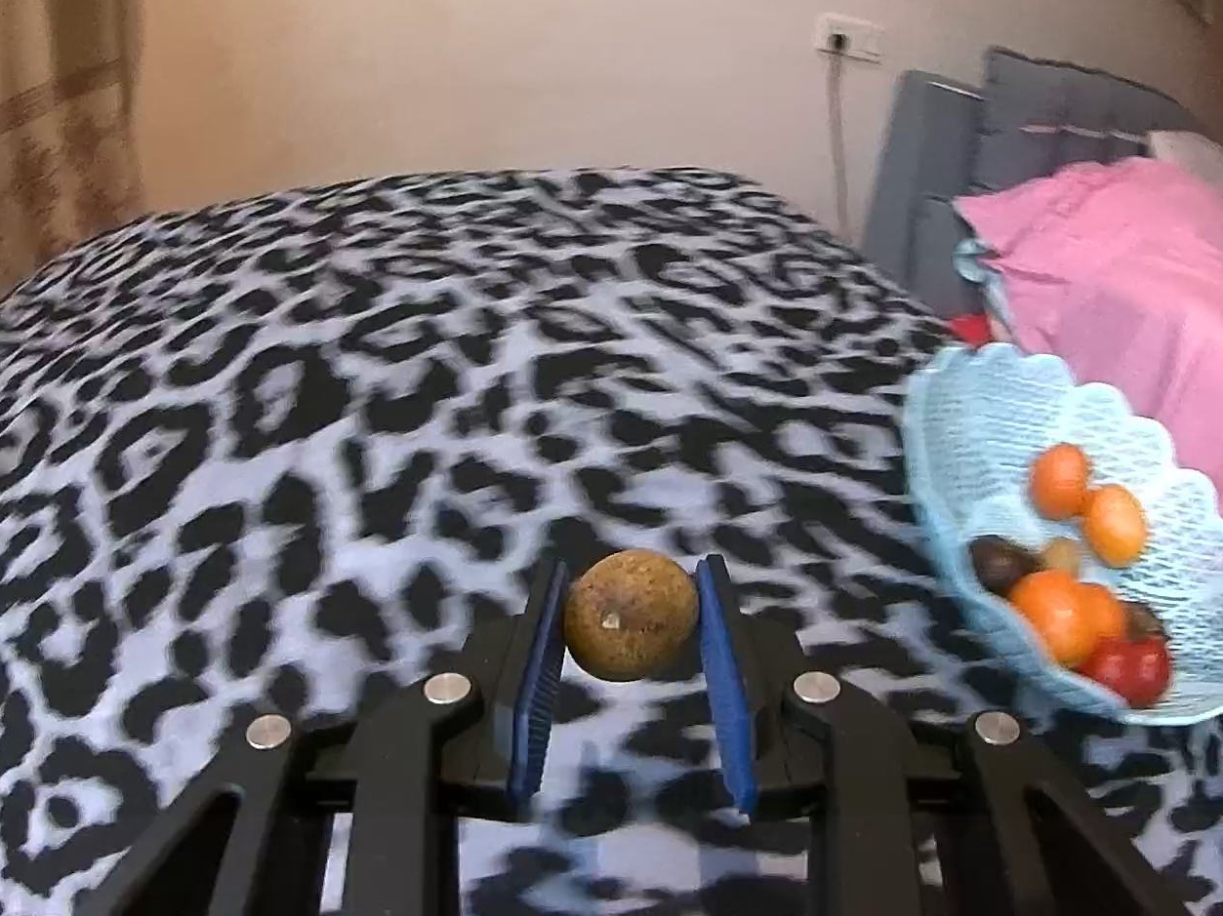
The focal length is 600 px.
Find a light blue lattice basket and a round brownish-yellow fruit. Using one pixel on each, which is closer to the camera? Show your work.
Light blue lattice basket: at (981, 413), depth: about 27.5 cm
Round brownish-yellow fruit: at (629, 619), depth: about 10.8 cm
Compare the depths: 10.8 < 27.5
Closer: round brownish-yellow fruit
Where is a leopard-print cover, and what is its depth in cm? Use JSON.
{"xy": [238, 465], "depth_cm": 22.2}
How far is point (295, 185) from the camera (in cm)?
101.1
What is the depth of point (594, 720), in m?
0.170
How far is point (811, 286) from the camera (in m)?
0.404
